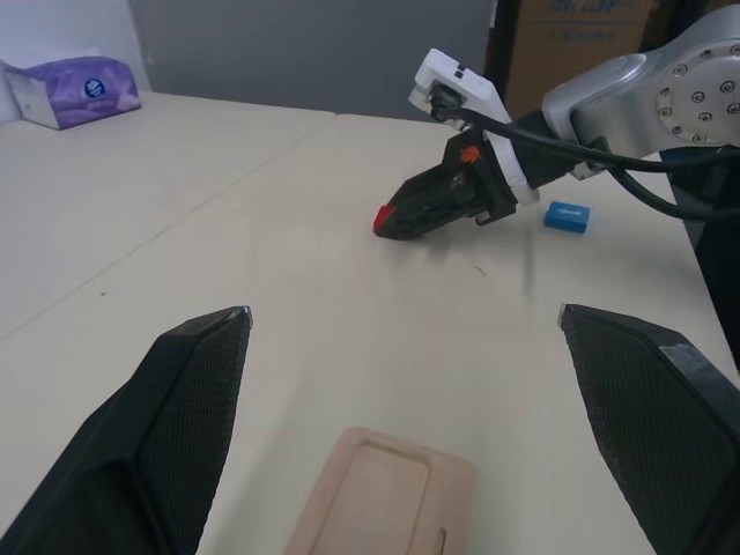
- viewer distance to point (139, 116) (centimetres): 61.0
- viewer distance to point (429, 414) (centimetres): 21.3
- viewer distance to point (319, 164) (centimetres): 46.5
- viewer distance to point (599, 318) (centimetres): 8.9
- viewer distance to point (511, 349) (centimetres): 24.8
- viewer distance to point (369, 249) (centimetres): 33.0
